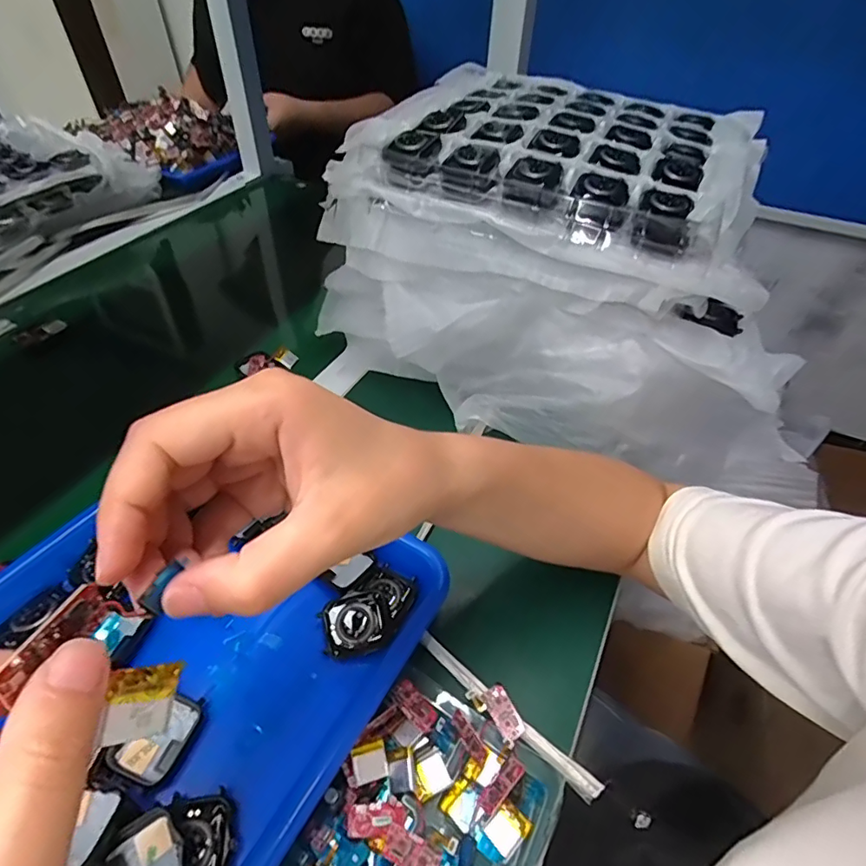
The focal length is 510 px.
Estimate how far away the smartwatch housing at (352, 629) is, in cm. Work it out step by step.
Opposite edges: (322, 620), (391, 620)
Actual size ≈ 4.3 cm
Apparent size = 391 − 322 = 69 px
Depth = focal length × actual size ÷ apparent size = 510 × 4.3 ÷ 69 = 31.8 cm
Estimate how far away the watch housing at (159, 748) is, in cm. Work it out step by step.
Opposite edges: (118, 775), (202, 708)
Actual size ≈ 5.9 cm
Apparent size = √((202 − 118)² + (775 − 708)²) = 107 px
Depth = focal length × actual size ÷ apparent size = 510 × 5.9 ÷ 107 = 28.1 cm
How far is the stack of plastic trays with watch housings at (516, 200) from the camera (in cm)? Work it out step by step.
Opposite edges: (340, 152), (752, 220)
Actual size ≈ 35.5 cm
Apparent size = √((752 − 340)² + (220 − 152)²) = 418 px
Depth = focal length × actual size ÷ apparent size = 510 × 35.5 ÷ 418 = 43.3 cm
